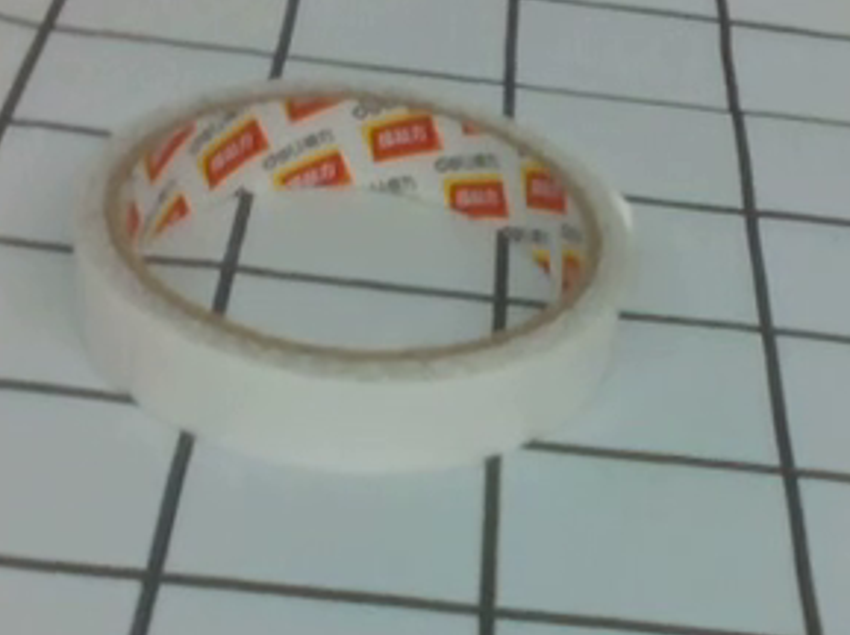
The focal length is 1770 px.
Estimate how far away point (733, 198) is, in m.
0.354
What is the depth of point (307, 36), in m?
0.382
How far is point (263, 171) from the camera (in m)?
0.330
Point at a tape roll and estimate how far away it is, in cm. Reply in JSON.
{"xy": [354, 271], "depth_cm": 31.7}
